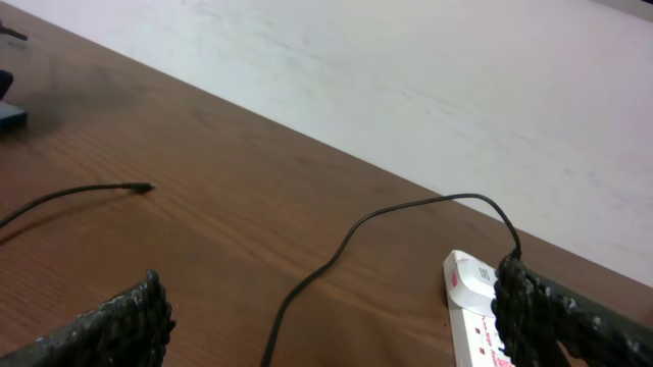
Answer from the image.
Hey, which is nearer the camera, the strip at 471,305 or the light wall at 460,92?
strip

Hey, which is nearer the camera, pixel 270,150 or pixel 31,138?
pixel 31,138

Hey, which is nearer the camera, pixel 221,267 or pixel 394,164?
pixel 221,267

